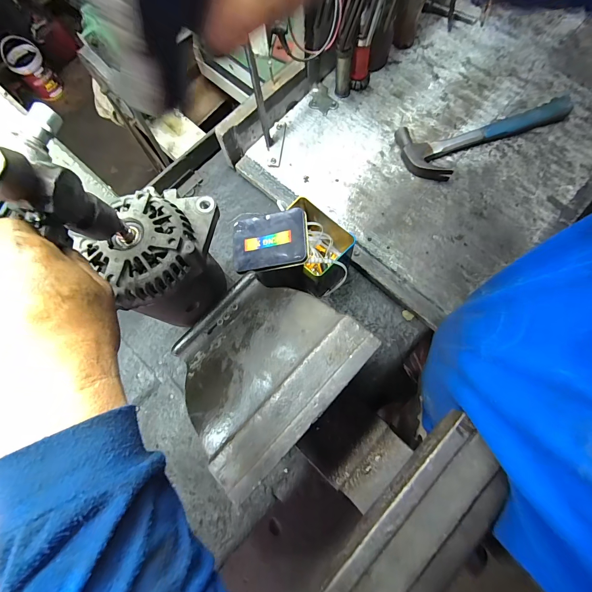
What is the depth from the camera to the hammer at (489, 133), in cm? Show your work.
Edge pixels: (395, 142), (573, 107)
Real size across the line of sight ~ 35.5 cm
Size in pixels = sqrt((573 - 395)**2 + (142 - 107)**2) = 181 px
Focal length ~ 310 px
Distance from the camera = focal length * real size / size in pixels = 310 * 35.5 / 181 = 60.8 cm
